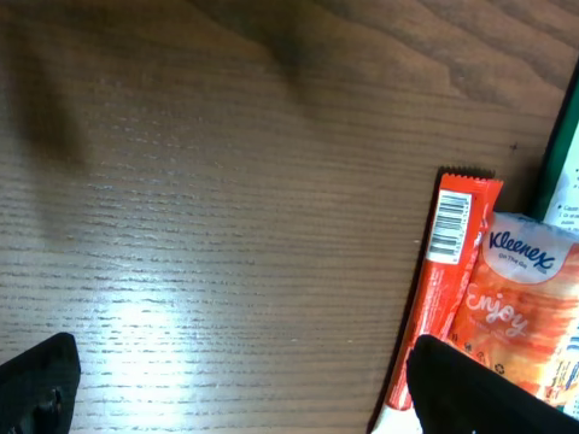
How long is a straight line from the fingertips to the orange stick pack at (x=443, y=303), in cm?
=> 13.7 centimetres.
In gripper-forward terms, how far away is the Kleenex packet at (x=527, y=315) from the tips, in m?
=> 0.064 metres.
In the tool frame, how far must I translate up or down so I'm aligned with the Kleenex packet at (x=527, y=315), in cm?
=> 4.2 centimetres down.
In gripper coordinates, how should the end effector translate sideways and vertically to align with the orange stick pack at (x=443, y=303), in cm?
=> 9.9 centimetres to the right, 4.9 centimetres down.
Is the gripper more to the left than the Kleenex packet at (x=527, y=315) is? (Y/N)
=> Y.
